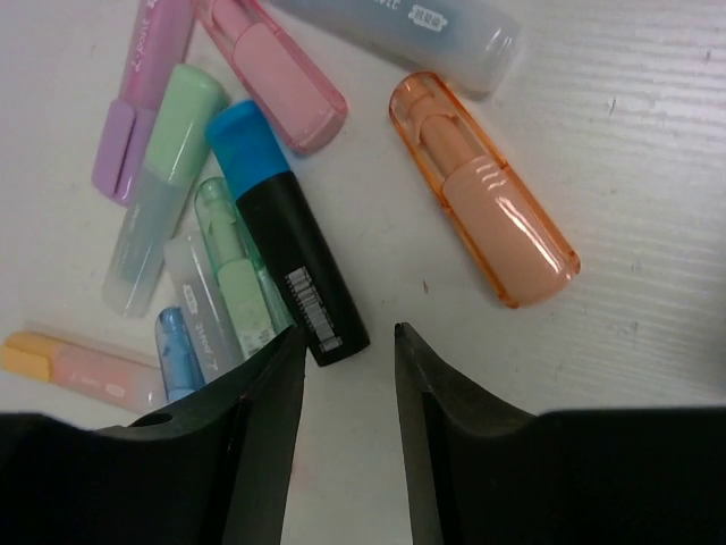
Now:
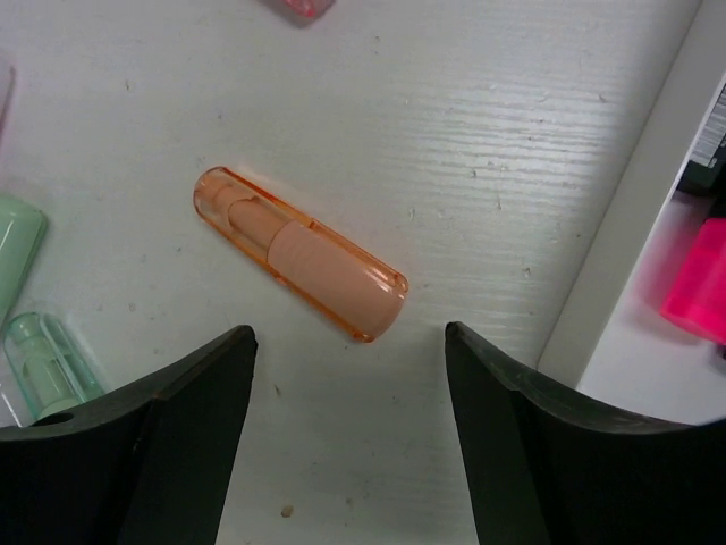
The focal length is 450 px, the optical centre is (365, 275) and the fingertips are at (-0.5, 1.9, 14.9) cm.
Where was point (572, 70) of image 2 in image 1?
out of view
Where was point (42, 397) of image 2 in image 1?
[222, 255]
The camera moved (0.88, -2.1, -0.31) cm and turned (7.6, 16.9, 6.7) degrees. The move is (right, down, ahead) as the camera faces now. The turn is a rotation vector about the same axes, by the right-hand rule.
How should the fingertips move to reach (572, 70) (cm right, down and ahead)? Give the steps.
In image 1: out of view, so can't triangulate
Depth by eye ~ 15.2 cm
Right of the camera = (x - centre x) * depth / focal length = (572 - 365) * 15.2 / 450 = 7.0 cm
Down from the camera = (y - centre y) * depth / focal length = (70 - 275) * 15.2 / 450 = -6.9 cm
From the fingertips = (right, down, depth) - fingertips = (7.0, -6.9, 15.2) - (-0.5, 1.9, 14.9) = (7.5, -8.8, 0.3) cm
Would the fingertips close on that exact spot? no
